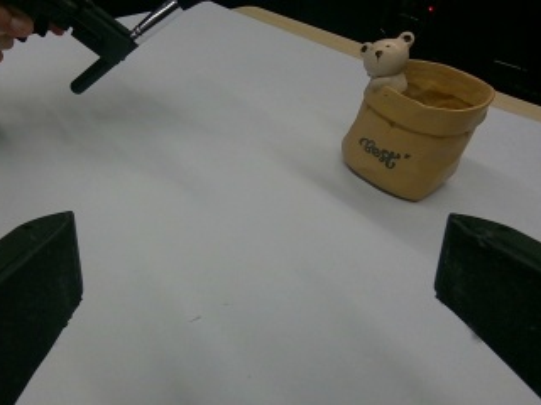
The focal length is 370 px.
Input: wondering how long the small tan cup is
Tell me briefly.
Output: I'd say 9.9 cm.
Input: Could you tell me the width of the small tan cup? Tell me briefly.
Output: 7.1 cm or so.
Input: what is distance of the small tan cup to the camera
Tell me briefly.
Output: I'd estimate 24.3 cm.
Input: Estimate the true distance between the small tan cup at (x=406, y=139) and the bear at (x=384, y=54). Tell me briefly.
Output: That's roughly 5.6 cm.
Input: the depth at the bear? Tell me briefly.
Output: That's 23.2 cm.
